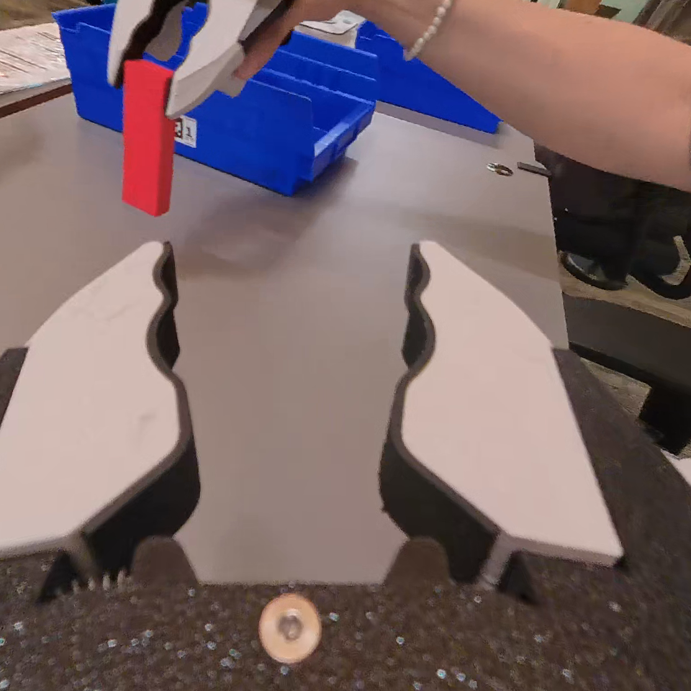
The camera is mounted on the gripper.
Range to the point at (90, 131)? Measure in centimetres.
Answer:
Close to 47.9 cm.
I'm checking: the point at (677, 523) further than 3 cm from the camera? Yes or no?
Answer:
Yes.
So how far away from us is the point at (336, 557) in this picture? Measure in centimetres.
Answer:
Around 25.5 cm.
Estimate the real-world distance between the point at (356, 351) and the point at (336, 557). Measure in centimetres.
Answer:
Around 14.0 cm, point to point.
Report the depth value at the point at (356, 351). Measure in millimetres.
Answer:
About 354 mm.
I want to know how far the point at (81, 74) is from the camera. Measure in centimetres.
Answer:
I'd say 45.2 cm.
